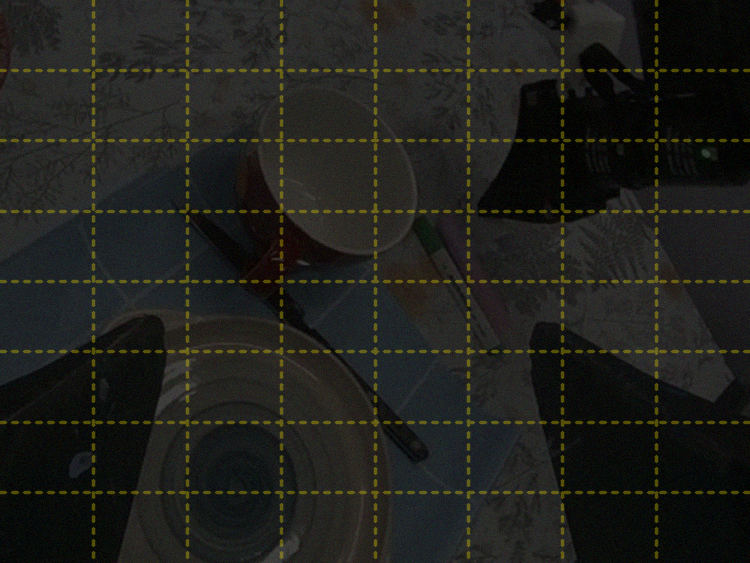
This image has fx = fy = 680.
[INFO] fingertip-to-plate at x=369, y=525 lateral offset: Right: 12 millimeters
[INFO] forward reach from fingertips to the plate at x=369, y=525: 50 millimeters
